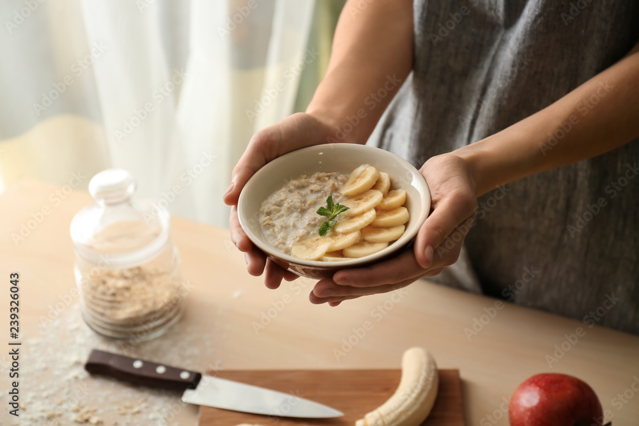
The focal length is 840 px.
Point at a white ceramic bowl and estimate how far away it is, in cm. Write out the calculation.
Pixel: (330, 165)
Edges: (238, 209), (427, 188)
Size in the image = √((427 - 238)² + (209 - 188)²) = 190 px
Actual size ≈ 15.6 cm
Distance = focal length · actual size / size in the image = 840 · 15.6 / 190 = 69.0 cm
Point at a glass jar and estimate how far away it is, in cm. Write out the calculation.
Pixel: (126, 262)
Edges: (107, 170), (141, 340)
Size in the image = √((141 - 107)² + (340 - 170)²) = 173 px
Actual size ≈ 16.3 cm
Distance = focal length · actual size / size in the image = 840 · 16.3 / 173 = 79.1 cm
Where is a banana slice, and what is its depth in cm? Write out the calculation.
Pixel: (363, 249)
Edges: (343, 252), (388, 244)
Size in the image = √((388 - 343)² + (252 - 244)²) = 46 px
Actual size ≈ 3.4 cm
Distance = focal length · actual size / size in the image = 840 · 3.4 / 46 = 62.1 cm
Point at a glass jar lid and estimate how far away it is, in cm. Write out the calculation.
Pixel: (118, 223)
Edges: (95, 175), (138, 263)
Size in the image = √((138 - 95)² + (263 - 175)²) = 98 px
Actual size ≈ 9.3 cm
Distance = focal length · actual size / size in the image = 840 · 9.3 / 98 = 79.7 cm
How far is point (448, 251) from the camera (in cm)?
64.2
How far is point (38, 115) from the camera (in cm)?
93.1
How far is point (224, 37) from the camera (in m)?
1.02
